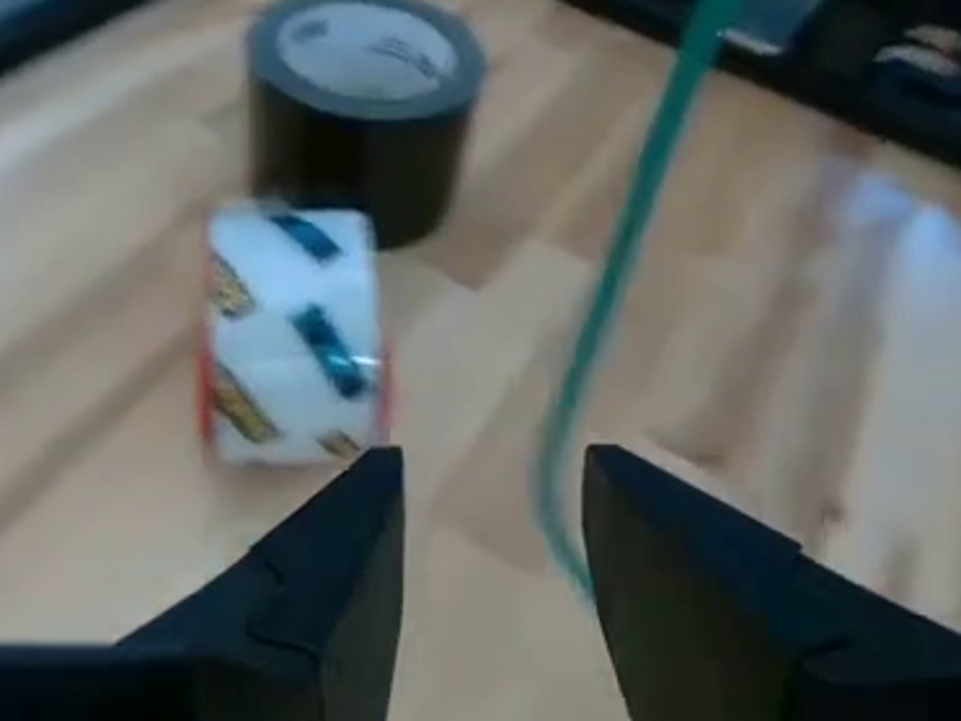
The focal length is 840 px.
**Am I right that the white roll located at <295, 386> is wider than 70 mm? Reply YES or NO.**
NO

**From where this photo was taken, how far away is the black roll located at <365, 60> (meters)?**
About 0.370 m from the camera.

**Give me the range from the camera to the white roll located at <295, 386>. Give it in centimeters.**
Estimated at 24.6 cm.

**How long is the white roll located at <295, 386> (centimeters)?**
It measures roughly 7.9 cm.

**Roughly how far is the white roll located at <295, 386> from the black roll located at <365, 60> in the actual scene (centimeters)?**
approx 18.6 cm

